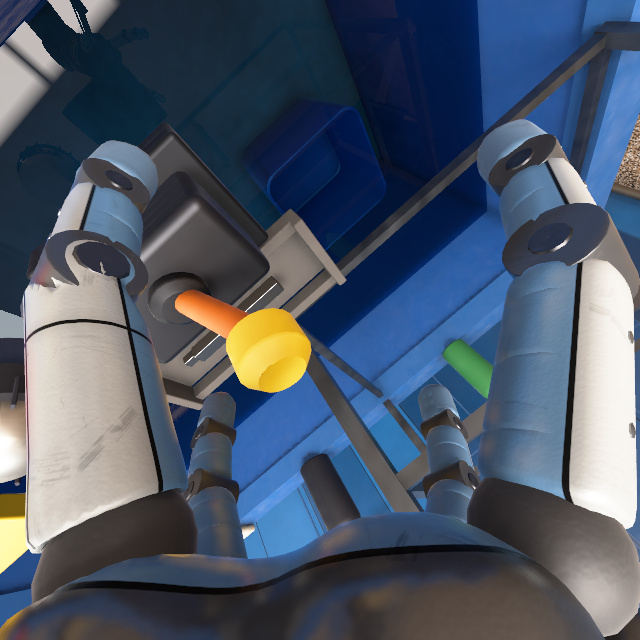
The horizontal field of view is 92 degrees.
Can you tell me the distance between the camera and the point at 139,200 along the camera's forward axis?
8.2 centimetres

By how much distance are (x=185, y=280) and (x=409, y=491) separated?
280 millimetres

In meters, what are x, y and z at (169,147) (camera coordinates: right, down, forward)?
(-0.100, -0.114, 0.203)

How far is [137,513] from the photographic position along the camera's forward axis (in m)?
0.04

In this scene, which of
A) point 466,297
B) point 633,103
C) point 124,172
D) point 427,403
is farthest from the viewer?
point 466,297

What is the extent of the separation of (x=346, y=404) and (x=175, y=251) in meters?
0.25

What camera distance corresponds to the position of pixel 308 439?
2.909ft

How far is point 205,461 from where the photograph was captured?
0.430ft

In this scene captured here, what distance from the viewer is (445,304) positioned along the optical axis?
2.894 feet

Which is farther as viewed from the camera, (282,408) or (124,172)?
(282,408)

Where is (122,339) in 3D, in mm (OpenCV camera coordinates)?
(-34, 3, 53)

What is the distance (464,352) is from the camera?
77.8cm

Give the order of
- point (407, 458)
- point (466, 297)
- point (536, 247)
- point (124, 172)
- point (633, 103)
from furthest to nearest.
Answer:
point (407, 458) > point (466, 297) > point (633, 103) > point (124, 172) > point (536, 247)

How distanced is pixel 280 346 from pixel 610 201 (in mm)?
1895

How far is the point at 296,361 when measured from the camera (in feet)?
0.46

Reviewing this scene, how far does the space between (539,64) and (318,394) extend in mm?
882

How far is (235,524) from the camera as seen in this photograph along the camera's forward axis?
10.5 centimetres

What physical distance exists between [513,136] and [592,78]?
2.002 ft

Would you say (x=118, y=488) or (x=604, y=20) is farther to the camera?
(x=604, y=20)

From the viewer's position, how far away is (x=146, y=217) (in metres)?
0.19

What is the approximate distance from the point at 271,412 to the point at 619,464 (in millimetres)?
1018

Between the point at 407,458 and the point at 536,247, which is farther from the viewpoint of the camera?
the point at 407,458

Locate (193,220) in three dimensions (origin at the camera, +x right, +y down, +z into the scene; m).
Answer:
(-0.076, -0.059, 0.183)
